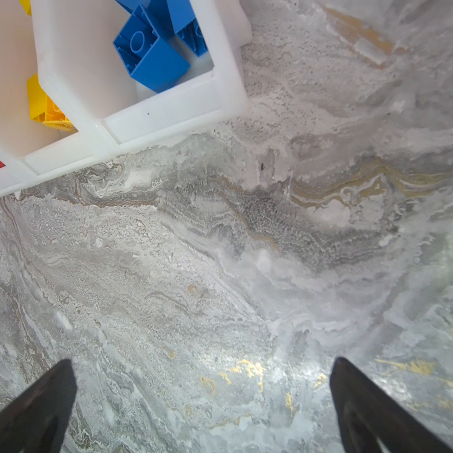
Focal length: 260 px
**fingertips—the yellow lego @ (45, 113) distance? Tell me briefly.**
Looks like 246 mm.

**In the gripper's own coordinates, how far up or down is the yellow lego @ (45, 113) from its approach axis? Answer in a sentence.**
Go 67 mm up.

